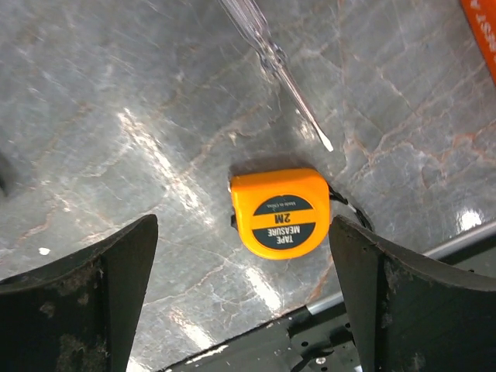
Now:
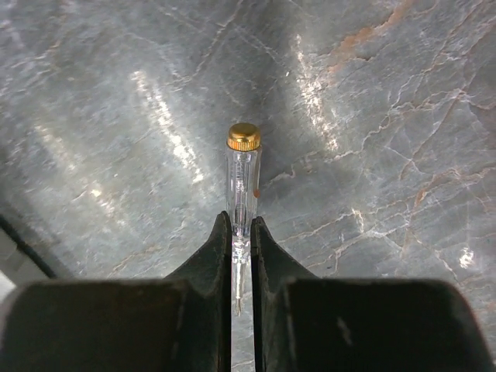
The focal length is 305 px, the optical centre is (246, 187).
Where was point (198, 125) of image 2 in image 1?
out of view
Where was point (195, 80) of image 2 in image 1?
out of view
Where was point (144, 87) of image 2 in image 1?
out of view
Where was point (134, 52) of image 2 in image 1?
out of view
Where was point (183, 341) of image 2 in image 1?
on the gripper
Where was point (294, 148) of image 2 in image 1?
out of view
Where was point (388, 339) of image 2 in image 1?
on the gripper
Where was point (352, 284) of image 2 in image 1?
on the gripper
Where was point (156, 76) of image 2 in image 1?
out of view
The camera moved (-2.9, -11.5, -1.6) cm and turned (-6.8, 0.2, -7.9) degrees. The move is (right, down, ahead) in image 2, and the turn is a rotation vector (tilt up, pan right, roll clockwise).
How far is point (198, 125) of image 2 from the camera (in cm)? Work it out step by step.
Same point in image 1: out of view, so can't triangulate
Estimated depth ≈ 14.0 cm
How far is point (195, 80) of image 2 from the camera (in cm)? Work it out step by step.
Same point in image 1: out of view, so can't triangulate
Estimated depth ≈ 12.9 cm
